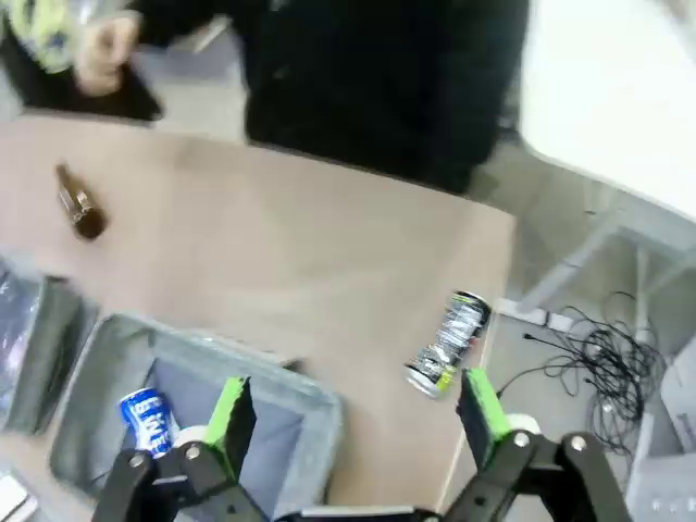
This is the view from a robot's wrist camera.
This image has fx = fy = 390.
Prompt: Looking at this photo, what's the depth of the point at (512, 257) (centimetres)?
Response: 142.7 centimetres.

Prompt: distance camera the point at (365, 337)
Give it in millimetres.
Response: 435 millimetres.

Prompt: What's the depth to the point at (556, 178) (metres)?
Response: 1.596 metres.

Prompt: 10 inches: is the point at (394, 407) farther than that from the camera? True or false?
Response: True.

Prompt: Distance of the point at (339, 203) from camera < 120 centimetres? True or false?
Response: True.

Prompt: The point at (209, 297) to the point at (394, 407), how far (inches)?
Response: 10.2 inches.

